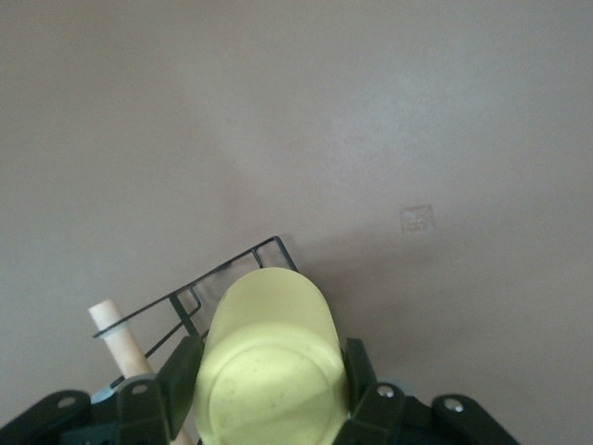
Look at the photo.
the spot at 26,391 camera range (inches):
16.9
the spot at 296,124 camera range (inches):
13.6
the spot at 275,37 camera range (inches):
13.4
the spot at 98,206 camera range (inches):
15.4
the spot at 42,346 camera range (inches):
16.5
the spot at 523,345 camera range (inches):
12.7
